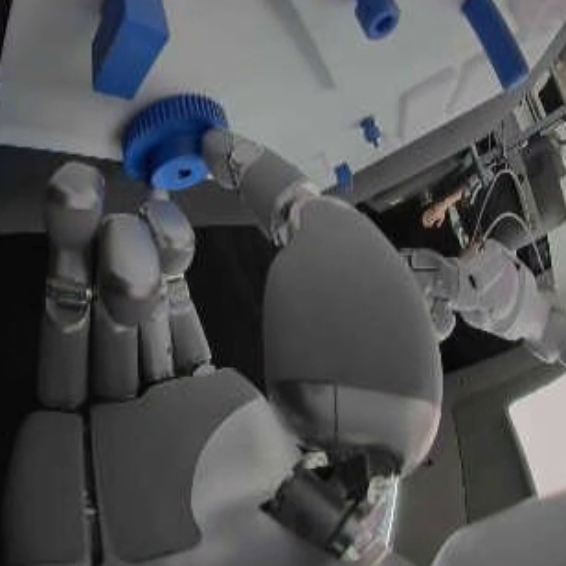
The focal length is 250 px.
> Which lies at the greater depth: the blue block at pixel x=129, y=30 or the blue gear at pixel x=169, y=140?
The blue gear
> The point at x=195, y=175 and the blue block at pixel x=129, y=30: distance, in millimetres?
Roughly 88 mm
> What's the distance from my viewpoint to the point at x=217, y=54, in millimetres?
Roughly 78 mm
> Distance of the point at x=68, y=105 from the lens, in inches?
Roughly 2.4 in
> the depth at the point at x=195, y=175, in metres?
Roughly 0.120 m
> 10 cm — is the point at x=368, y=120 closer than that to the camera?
Nope
